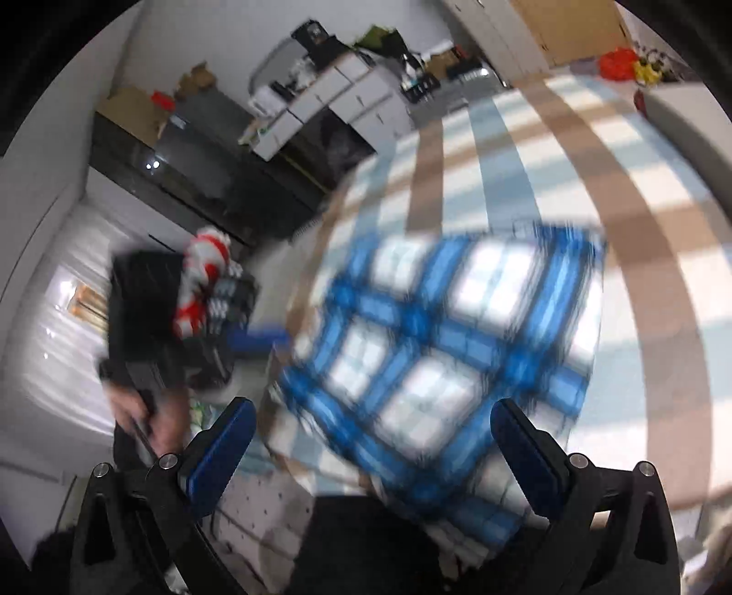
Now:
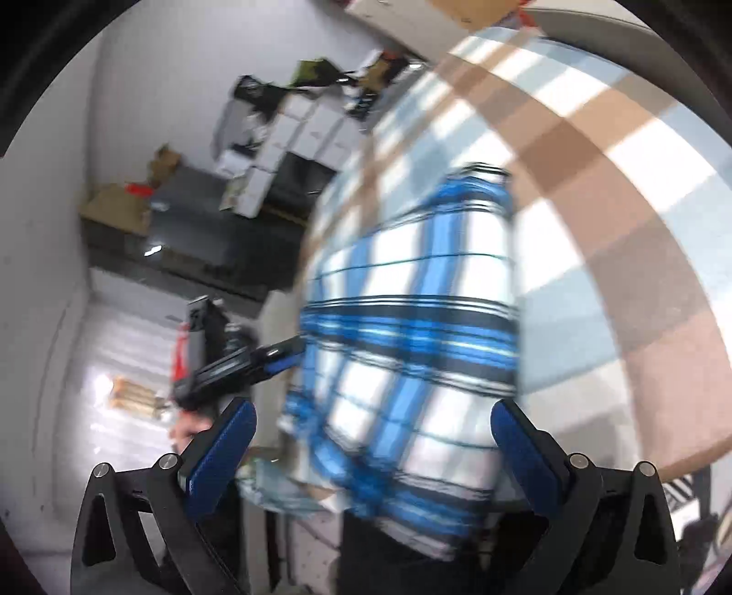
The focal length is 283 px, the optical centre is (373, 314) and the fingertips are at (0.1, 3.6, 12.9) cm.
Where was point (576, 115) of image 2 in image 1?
[661, 212]
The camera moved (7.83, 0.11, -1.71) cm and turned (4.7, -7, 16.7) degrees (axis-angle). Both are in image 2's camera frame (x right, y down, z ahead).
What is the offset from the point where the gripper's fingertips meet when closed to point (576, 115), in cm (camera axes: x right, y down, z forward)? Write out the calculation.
In image 1: (661, 212)
Lens distortion: too large to triangulate
Depth by eye ≈ 13.0 cm
Right of the camera ≈ 15.4 cm
Down from the camera ≈ -15.2 cm
Offset = (right, down, depth) - fingertips = (15.4, -15.2, 13.0) - (0.1, 3.6, 12.9) = (15.3, -18.8, 0.1) cm
If I closed now, would that point be between the fingertips? no
